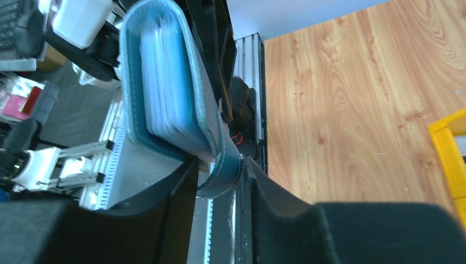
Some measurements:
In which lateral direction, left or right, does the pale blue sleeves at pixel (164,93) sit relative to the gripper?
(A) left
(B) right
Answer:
A
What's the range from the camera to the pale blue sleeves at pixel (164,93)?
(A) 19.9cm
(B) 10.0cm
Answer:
B
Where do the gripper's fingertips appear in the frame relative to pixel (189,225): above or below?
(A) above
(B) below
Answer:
A
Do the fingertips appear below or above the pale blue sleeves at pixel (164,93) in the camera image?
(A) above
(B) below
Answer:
B
